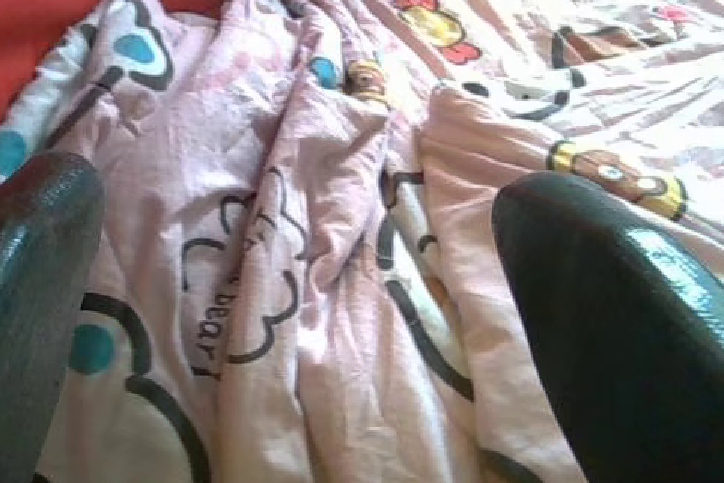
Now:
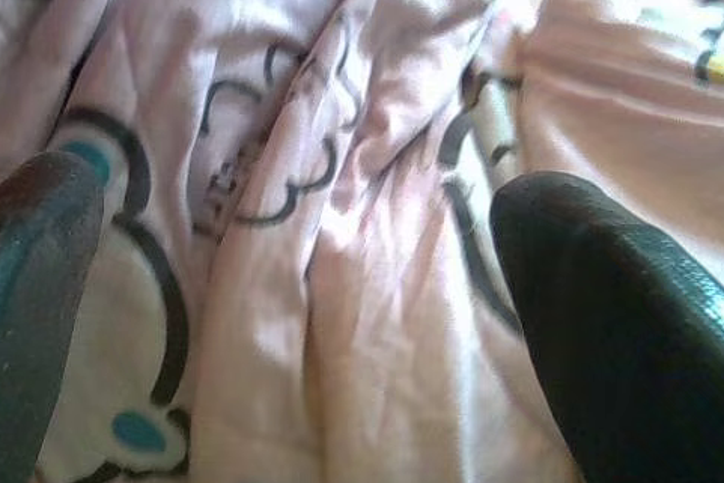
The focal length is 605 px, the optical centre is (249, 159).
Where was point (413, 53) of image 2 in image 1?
[336, 174]
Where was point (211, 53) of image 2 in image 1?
[177, 223]
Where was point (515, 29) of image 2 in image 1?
[412, 128]
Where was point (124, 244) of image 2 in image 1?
[139, 403]
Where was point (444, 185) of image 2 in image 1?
[388, 284]
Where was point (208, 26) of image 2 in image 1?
[170, 202]
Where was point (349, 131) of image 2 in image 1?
[302, 258]
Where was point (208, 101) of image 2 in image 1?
[183, 264]
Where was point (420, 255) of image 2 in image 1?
[382, 349]
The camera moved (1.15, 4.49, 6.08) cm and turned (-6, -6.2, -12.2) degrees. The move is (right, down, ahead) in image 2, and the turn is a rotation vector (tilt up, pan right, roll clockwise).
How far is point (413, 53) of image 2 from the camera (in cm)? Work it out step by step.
Match in image 1: (336, 174)
Lens distortion: small
With the camera's turn undone = (336, 174) rotated by (6, 6.2, 12.2) degrees = (405, 136)
Parallax in y = 136 - 53 = 83 px
Pixels from centre = 136 - 159 = -23 px
Depth = (focal length * move down - pixels from centre * move ahead) / parallax = (605 * 4.49 - (-23) * 6.08) / 83 = (2716.45 - (-139.84)) / 83 = 2856.29 / 83 = 34.4 cm
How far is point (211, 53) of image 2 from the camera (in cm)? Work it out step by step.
Match in image 1: (177, 223)
Lens distortion: small
With the camera's turn undone = (177, 223) rotated by (6, 6.2, 12.2) degrees = (238, 150)
Parallax in y = 150 - 53 = 97 px
Pixels from centre = 150 - 159 = -9 px
Depth = (focal length * move down - pixels from centre * move ahead) / parallax = (605 * 4.49 - (-9) * 6.08) / 97 = (2716.45 - (-54.72)) / 97 = 2771.17 / 97 = 28.6 cm
